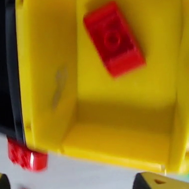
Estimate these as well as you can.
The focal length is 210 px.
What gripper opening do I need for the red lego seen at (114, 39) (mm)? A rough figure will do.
32 millimeters
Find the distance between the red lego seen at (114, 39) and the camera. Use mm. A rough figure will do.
165 millimeters
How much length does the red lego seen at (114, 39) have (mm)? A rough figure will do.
58 millimeters
